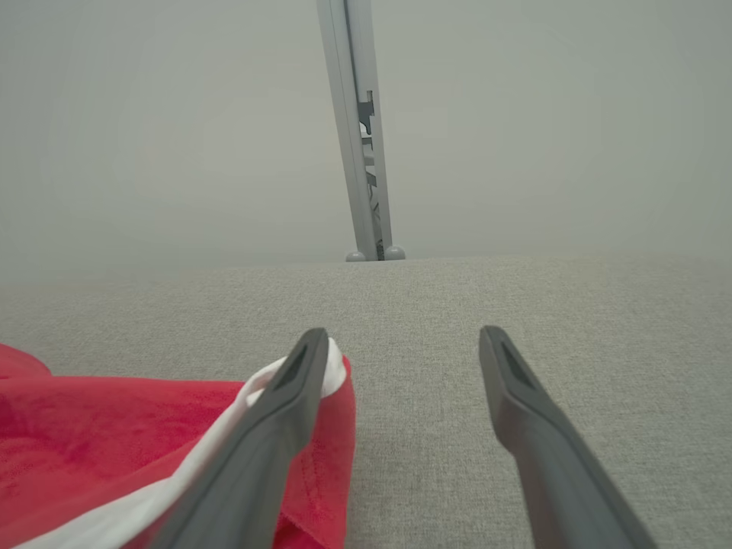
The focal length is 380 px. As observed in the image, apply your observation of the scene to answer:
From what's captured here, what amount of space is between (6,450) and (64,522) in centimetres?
6.1

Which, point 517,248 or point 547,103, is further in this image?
point 517,248

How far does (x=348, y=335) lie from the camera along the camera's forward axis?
0.915ft

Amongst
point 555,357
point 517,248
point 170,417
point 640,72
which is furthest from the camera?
point 517,248

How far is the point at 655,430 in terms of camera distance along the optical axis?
177 mm

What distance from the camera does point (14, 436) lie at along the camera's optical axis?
16.1 cm

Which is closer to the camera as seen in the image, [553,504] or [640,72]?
[553,504]

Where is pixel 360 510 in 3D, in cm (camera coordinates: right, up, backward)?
(-0.3, -10.8, -16.3)

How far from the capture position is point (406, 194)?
0.669 metres

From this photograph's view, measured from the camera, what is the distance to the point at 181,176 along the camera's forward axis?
2.267 ft

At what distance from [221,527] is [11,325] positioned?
433mm

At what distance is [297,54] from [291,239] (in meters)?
0.298

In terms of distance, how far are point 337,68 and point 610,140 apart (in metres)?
0.438

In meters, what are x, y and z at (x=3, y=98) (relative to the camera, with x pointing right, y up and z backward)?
(-0.595, 0.288, -0.658)

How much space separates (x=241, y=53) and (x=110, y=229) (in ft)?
1.385

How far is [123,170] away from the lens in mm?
697

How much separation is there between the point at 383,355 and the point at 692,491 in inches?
7.00

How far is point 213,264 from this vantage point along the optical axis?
0.771 meters

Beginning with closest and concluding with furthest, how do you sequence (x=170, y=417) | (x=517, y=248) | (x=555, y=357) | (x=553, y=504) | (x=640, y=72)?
(x=553, y=504) → (x=170, y=417) → (x=555, y=357) → (x=640, y=72) → (x=517, y=248)

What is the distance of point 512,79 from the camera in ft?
1.836

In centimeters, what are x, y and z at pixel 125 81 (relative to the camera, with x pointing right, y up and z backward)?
(-37.1, 29.7, -62.6)

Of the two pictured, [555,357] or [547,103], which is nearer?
[555,357]

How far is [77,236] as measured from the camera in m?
0.773
